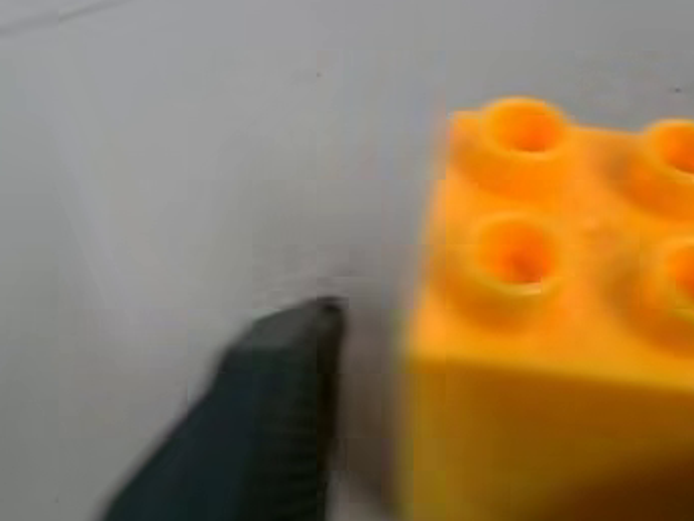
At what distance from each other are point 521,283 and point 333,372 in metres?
0.028

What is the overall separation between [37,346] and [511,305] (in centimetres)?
6.7

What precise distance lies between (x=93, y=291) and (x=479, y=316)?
6.3 cm

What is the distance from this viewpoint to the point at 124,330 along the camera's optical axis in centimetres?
10.8

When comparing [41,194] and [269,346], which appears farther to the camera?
[41,194]

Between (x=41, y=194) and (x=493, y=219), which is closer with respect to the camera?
(x=493, y=219)

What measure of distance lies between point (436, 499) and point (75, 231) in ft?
0.220

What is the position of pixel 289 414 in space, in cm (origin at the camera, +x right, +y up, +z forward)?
(-0.5, -1.4, 7.4)

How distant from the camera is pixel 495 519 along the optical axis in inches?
3.22

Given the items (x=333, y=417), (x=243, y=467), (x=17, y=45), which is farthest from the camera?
(x=17, y=45)

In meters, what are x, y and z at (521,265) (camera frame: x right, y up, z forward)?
(0.016, 0.000, 0.072)

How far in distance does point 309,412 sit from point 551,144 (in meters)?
0.037

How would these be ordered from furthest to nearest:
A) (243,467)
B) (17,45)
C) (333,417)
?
(17,45), (333,417), (243,467)

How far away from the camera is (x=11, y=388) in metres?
0.103

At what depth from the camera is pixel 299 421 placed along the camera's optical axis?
7.6 centimetres

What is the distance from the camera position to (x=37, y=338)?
0.352ft

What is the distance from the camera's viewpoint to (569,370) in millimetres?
64

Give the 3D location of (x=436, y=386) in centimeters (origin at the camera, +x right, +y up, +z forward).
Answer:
(0.8, -1.1, 6.9)

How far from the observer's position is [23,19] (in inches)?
5.85

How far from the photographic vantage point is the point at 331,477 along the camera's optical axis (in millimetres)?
91

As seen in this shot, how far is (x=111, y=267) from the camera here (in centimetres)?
11.4

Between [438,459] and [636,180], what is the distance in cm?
3.4

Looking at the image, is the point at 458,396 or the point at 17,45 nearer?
the point at 458,396
